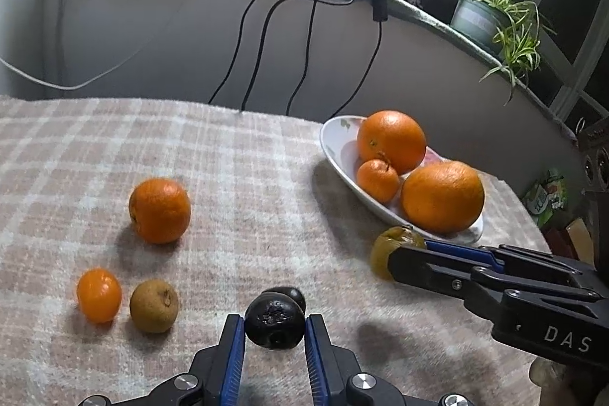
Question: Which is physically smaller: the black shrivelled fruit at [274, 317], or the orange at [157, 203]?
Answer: The black shrivelled fruit

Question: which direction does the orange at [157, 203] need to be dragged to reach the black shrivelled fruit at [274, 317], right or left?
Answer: Right

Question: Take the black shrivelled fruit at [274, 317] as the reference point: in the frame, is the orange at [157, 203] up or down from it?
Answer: Up

